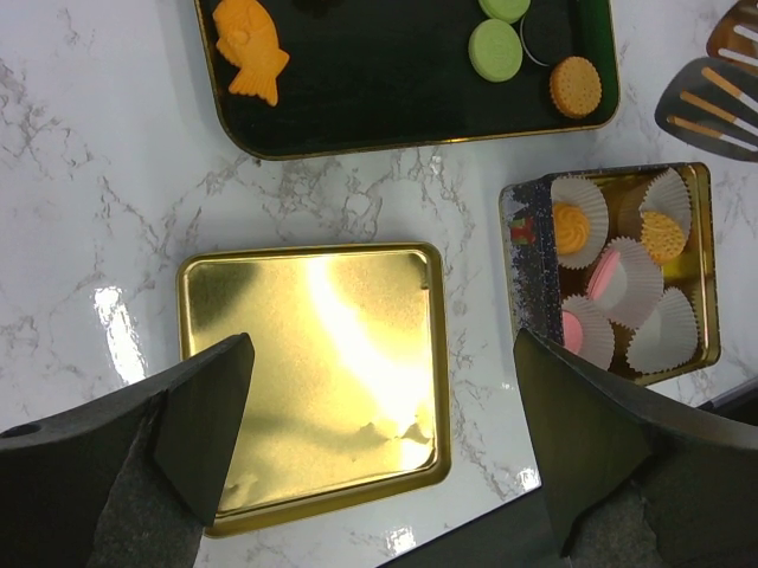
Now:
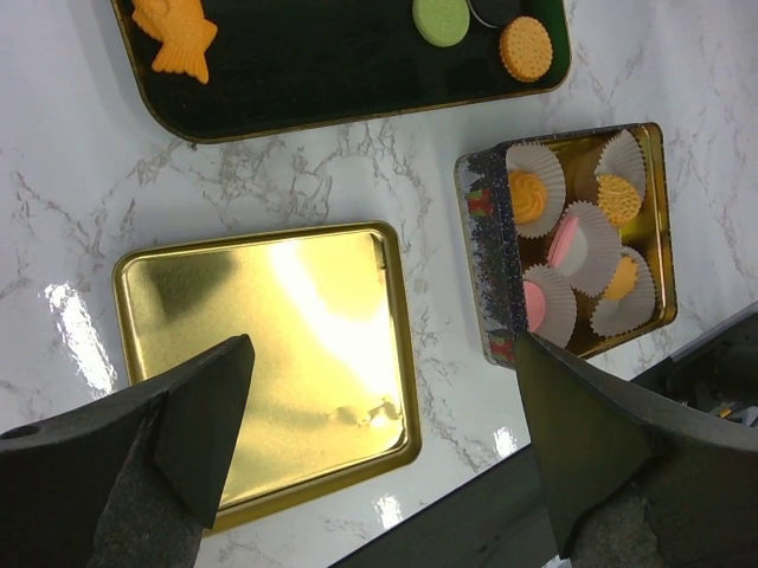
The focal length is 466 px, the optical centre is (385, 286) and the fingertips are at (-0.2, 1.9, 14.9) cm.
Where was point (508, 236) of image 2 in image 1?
[549, 264]
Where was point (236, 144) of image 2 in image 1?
[296, 163]
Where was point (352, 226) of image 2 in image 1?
[397, 245]
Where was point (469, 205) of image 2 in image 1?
[512, 233]
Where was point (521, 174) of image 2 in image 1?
[565, 206]
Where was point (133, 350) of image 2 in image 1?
[188, 347]
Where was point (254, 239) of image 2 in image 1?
[305, 251]
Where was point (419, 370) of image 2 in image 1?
[453, 392]
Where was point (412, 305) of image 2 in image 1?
[450, 327]
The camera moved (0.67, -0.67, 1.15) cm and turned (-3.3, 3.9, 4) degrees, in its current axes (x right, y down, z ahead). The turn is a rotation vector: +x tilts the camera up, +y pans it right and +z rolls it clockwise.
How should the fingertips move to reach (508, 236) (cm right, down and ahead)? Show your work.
Same point in image 1: (549, 264)
Lens distortion: small
Corrected for the turn = (549, 264) rotated by (3.3, -3.9, -4) degrees = (512, 228)
Disparity in y = 228 - 236 = -8 px, too small to triangulate
Depth by eye ≈ 31.4 cm
Right of the camera = (x - centre x) · depth / focal length = (508 - 385) · 31.4 / 466 = 8.3 cm
Down from the camera = (y - centre y) · depth / focal length = (236 - 286) · 31.4 / 466 = -3.4 cm
Offset = (right, down, depth) - fingertips = (8.3, -3.4, 31.4) - (-0.2, 1.9, 14.9) = (8.5, -5.3, 16.5) cm
Would the fingertips close on that exact spot? no
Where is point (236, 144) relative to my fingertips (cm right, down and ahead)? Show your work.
Same point in image 1: (296, 163)
Lens distortion: small, but there's too little parallax to triangulate reliably
Depth by eye ≈ 28.1 cm
Right of the camera = (x - centre x) · depth / focal length = (236 - 385) · 28.1 / 466 = -9.0 cm
Down from the camera = (y - centre y) · depth / focal length = (144 - 286) · 28.1 / 466 = -8.6 cm
Offset = (right, down, depth) - fingertips = (-9.0, -8.6, 28.1) - (-0.2, 1.9, 14.9) = (-8.8, -10.5, 13.2) cm
Would the fingertips close on that exact spot? no
